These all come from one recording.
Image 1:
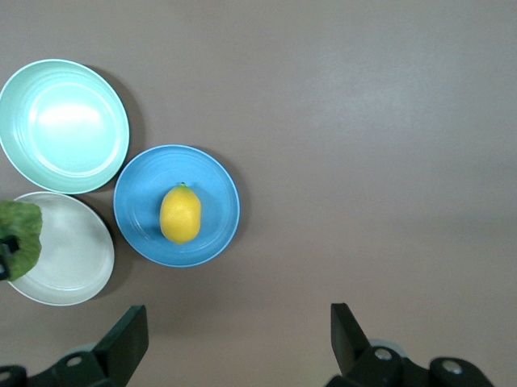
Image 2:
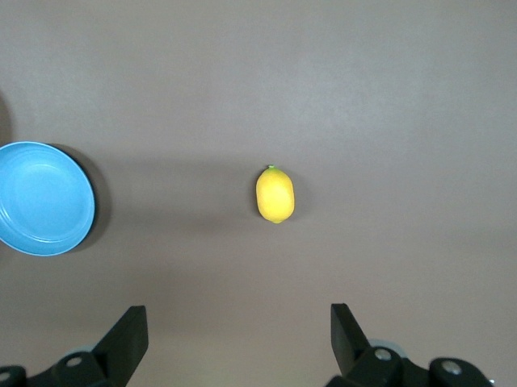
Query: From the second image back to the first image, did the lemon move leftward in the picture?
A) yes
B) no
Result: A) yes
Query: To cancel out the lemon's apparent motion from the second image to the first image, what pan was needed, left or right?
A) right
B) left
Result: B) left
